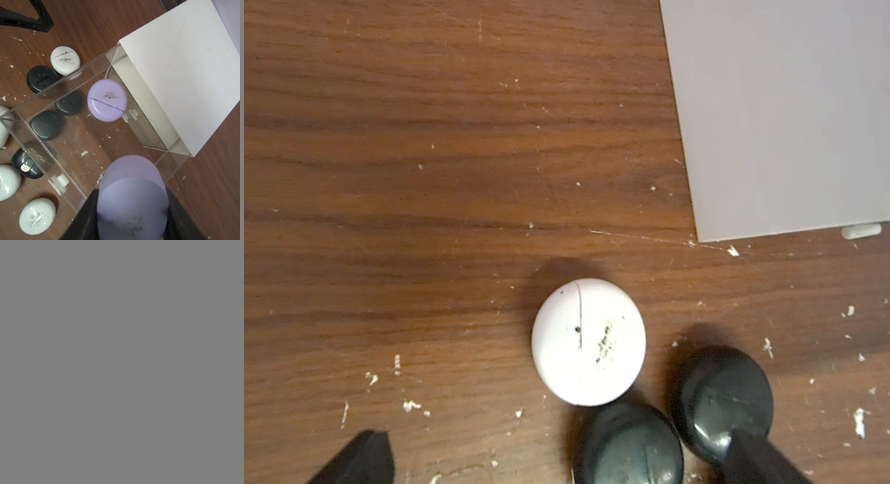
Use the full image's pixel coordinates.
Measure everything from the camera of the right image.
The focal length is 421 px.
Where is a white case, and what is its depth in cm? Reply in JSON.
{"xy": [589, 342], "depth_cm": 17.2}
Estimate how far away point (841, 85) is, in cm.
13.2
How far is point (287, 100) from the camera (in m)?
0.17
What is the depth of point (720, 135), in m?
0.19
